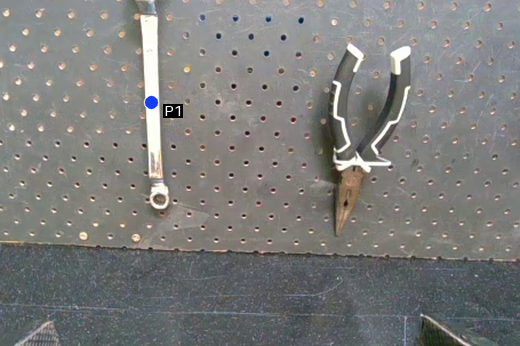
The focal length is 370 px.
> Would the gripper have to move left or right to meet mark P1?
left
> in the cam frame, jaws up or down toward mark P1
up
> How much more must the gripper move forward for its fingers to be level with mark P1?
24.1 cm
